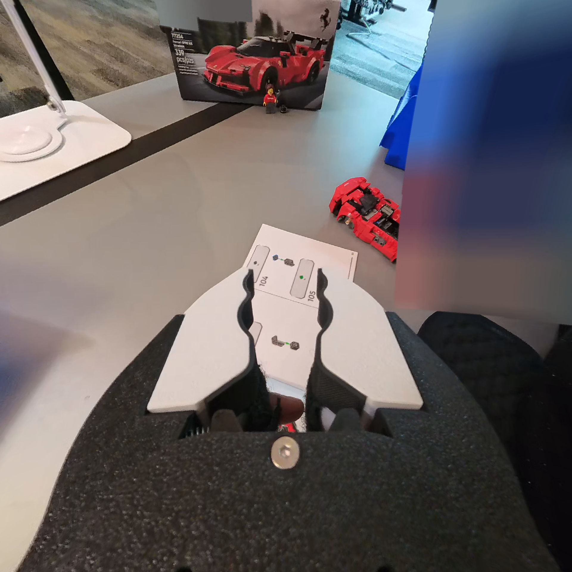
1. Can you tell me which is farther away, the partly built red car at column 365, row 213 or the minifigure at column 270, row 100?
the minifigure
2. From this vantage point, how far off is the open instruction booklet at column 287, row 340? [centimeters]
23.7 cm
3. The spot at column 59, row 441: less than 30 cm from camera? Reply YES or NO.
YES
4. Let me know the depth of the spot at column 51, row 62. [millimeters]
1270 mm
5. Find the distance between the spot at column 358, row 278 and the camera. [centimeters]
28.4 cm
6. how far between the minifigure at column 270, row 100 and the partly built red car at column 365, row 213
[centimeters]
29.7 cm
